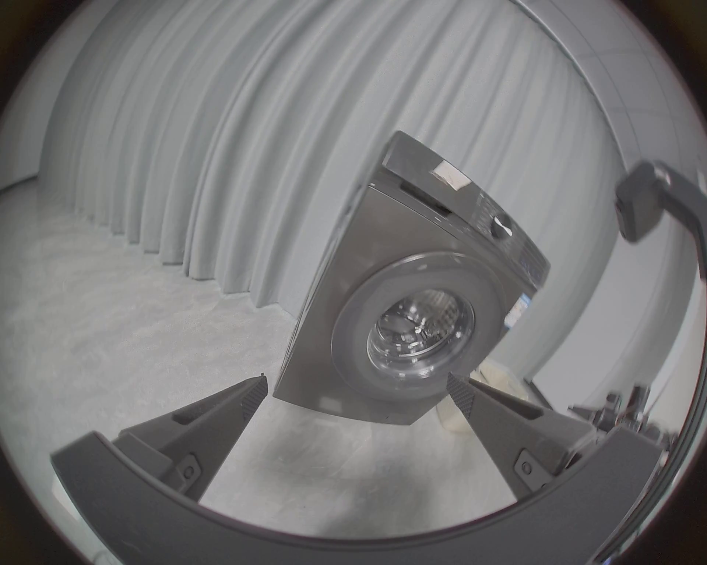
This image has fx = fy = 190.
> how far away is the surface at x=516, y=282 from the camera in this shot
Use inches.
16
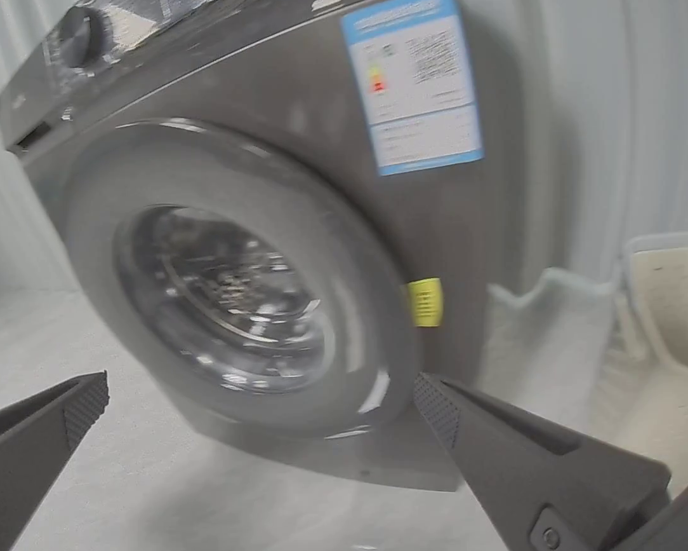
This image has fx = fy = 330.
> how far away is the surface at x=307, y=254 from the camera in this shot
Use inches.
12
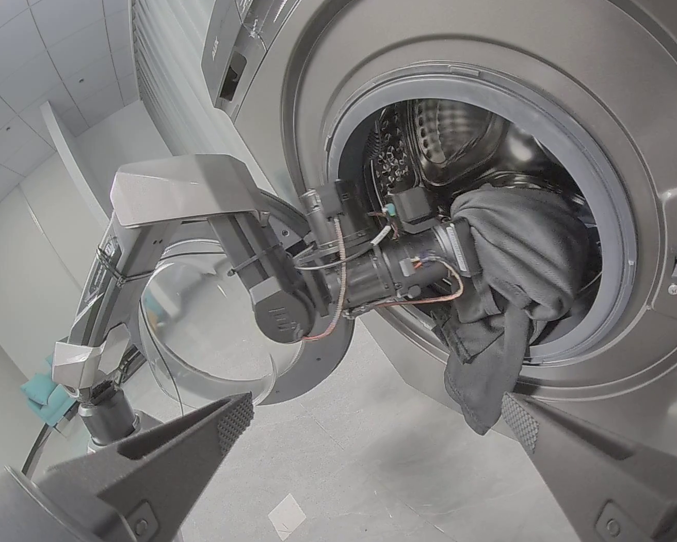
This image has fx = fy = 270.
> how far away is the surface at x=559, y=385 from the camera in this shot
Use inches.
9
